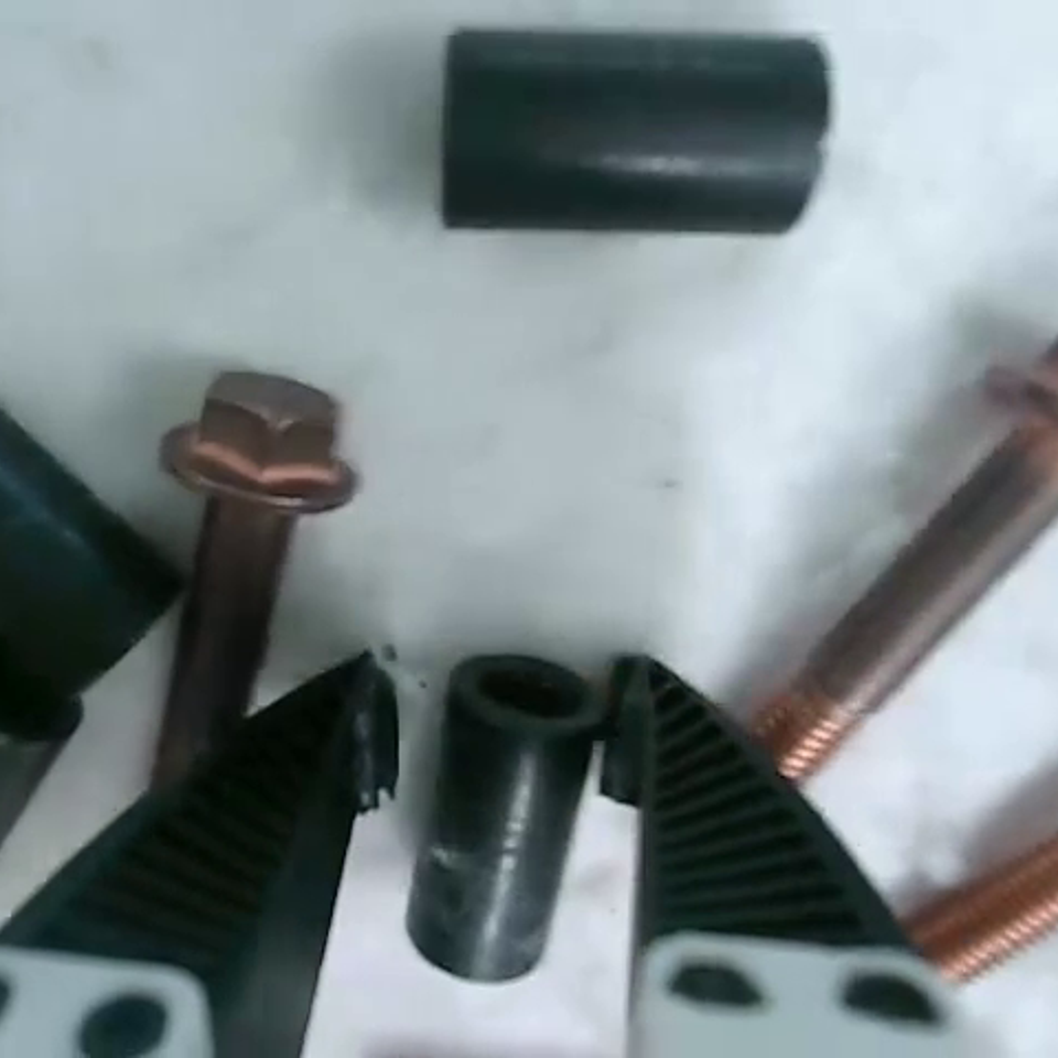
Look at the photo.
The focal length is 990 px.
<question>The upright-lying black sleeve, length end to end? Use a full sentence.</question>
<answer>Measured end to end, the upright-lying black sleeve is approximately 4.2 centimeters.</answer>
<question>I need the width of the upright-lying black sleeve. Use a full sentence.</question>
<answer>The span of the upright-lying black sleeve from edge to edge is 1.8 centimeters.</answer>
